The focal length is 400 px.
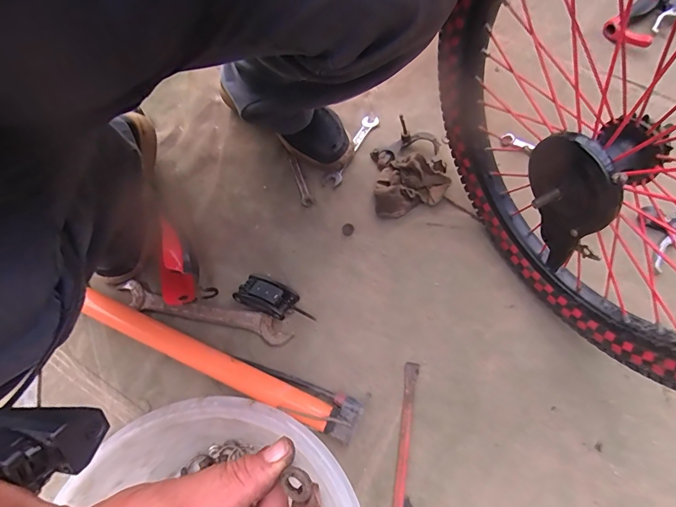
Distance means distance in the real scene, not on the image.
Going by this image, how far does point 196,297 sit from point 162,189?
0.227m

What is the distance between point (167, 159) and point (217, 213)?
5.54 inches

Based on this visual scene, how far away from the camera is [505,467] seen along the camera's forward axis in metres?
0.489

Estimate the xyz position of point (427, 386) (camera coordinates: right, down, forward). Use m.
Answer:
(0.125, 0.183, 0.536)

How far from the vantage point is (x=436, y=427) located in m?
0.515

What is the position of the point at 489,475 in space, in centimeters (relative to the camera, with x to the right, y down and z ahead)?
(19.3, 28.2, 48.8)

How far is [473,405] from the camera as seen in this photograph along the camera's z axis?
516 mm

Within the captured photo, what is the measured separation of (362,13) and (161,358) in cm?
51.2

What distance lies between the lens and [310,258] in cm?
61.7

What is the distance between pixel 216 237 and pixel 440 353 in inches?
15.44

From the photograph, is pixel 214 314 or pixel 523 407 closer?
pixel 523 407

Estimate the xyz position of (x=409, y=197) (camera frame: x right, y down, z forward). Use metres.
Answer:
(0.115, -0.090, 0.623)

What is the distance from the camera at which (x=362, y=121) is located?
708 millimetres

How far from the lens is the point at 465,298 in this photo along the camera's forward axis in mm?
568

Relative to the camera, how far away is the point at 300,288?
1.984ft

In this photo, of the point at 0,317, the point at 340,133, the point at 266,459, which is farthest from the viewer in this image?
the point at 340,133

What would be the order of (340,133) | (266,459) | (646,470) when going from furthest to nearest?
(340,133)
(646,470)
(266,459)

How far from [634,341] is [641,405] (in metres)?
0.151

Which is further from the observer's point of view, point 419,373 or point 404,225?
point 404,225

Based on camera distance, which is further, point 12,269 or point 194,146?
point 194,146

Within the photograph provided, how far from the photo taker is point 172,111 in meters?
0.744

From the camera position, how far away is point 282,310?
568 millimetres

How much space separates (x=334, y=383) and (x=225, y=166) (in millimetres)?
405
